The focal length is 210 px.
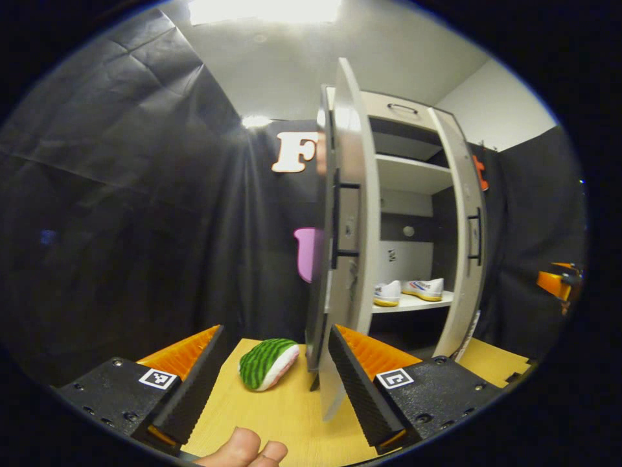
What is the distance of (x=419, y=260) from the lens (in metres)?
0.73

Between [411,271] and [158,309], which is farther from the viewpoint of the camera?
[411,271]

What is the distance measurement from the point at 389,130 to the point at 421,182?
0.754 feet

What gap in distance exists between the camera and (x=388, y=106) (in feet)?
1.62

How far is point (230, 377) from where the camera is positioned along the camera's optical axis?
443mm

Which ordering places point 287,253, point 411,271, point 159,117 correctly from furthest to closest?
point 287,253 → point 411,271 → point 159,117

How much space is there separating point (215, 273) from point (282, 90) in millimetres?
1316

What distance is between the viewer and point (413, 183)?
655mm

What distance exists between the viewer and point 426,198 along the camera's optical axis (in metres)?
0.75

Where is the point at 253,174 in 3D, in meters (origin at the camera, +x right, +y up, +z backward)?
(-0.291, 0.346, -0.996)

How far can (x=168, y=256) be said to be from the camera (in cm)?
44.9

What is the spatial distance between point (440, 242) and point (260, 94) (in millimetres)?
1387

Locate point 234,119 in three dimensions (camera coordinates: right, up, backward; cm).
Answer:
(-35.6, 65.6, -83.5)

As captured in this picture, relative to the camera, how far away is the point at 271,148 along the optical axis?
3.308ft

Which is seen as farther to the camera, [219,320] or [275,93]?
[275,93]

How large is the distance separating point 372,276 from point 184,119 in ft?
2.12

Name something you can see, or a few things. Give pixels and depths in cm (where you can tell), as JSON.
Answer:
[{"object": "green striped watermelon-slice toy", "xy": [267, 363], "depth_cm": 46.1}, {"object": "wooden table", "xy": [278, 415]}, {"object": "white shoe cabinet", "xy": [407, 174], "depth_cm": 58.1}]

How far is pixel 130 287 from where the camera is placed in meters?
0.30
